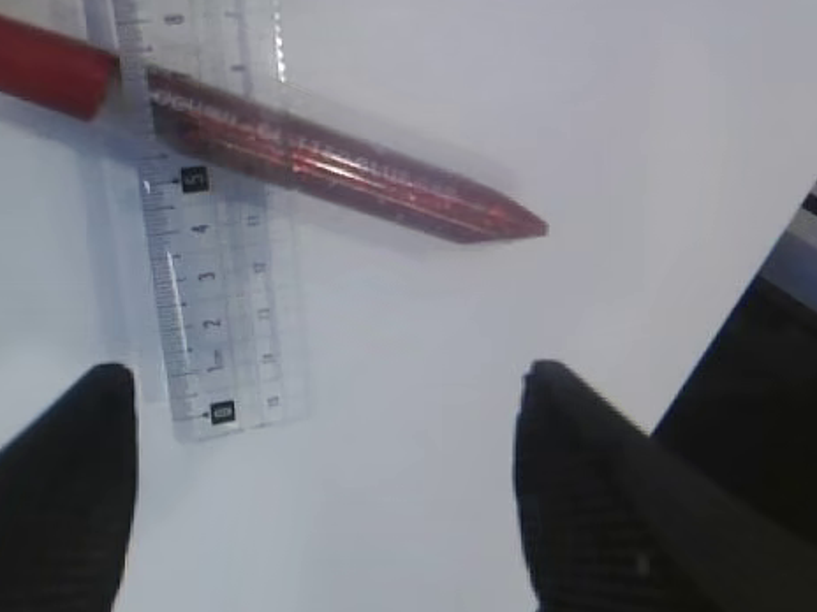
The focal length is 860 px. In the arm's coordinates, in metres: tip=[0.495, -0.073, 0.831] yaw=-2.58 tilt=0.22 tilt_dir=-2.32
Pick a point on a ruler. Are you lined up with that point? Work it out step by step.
Ruler: pixel (198, 243)
Spot straight below the gripper: (256, 249)
Gap right in the picture ≈ -0.012 m
Gap up in the picture ≈ 0.003 m
Picture right, in the arm's axes = (cos(yaw), sin(yaw)) = (cos(-2.58), sin(-2.58)) = (-0.846, -0.533)
Picture up, in the arm's axes = (-sin(yaw), cos(yaw)) = (0.533, -0.846)
Move = gap right × picture right + gap up × picture up = -0.012 × (-0.846, -0.533) + 0.003 × (0.533, -0.846) = (0.012, 0.004) m
Target = tip + move = (0.495, -0.073) + (0.012, 0.004) = (0.507, -0.069) m
Distance to move = √(0.012² + 0.004²) = 0.013 m
Lined up (within 0.02 m)? 0.013 < 0.02, so yes
